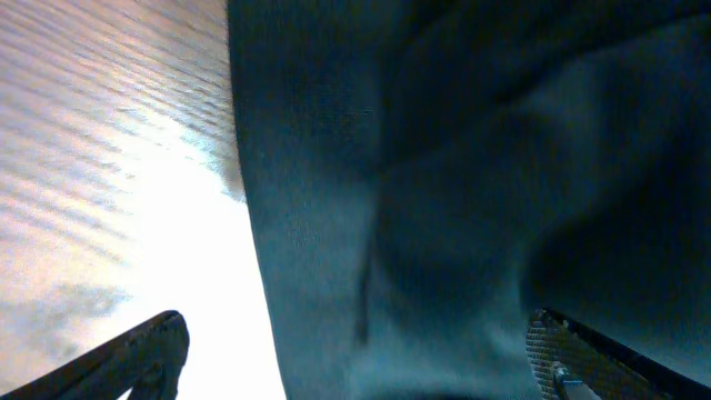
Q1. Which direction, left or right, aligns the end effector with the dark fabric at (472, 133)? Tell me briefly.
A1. Hmm, right.

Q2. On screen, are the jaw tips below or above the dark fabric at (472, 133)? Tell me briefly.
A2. In the image, the jaw tips are below the dark fabric at (472, 133).

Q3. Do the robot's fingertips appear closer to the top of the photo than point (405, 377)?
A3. Yes.

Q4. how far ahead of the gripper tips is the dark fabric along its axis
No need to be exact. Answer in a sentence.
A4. That'd be 2in.

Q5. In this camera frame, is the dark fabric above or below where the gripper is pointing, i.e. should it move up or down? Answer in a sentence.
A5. It's up.

